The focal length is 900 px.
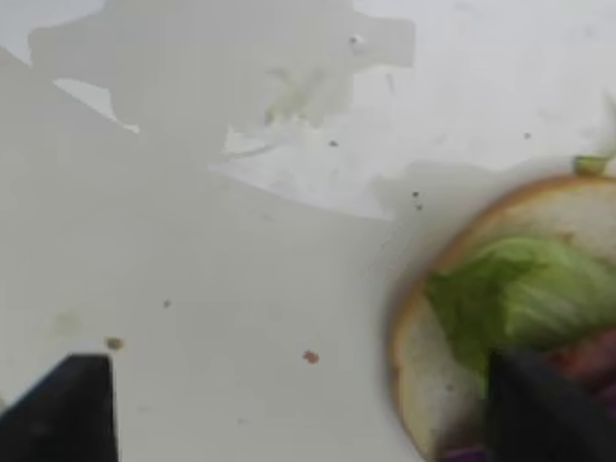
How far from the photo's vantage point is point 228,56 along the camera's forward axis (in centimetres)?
20.3

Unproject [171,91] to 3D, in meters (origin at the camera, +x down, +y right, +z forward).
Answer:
(-0.032, -0.031, 0.205)

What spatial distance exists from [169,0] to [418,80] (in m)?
0.060

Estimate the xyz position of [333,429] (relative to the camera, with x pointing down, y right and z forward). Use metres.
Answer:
(0.053, 0.007, 0.242)

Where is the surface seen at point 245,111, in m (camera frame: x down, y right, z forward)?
(-0.028, -0.015, 0.208)

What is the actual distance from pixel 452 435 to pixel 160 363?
0.076m

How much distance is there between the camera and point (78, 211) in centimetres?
21.3

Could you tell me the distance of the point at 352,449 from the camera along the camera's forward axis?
24.5 centimetres

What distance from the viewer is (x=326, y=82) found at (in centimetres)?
20.8

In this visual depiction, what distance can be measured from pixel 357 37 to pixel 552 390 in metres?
0.120

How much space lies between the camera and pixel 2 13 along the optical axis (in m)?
0.195

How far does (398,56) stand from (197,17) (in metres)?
0.047

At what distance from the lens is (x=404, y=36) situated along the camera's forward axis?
0.674ft

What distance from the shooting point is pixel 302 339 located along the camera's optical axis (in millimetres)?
231

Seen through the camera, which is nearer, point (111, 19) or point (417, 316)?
point (111, 19)

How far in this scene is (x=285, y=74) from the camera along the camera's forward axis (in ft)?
0.676

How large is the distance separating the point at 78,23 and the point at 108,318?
0.072 m

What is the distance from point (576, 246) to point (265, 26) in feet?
0.292

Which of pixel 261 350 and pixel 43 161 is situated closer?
pixel 43 161

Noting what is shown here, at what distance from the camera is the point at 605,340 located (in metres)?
0.201
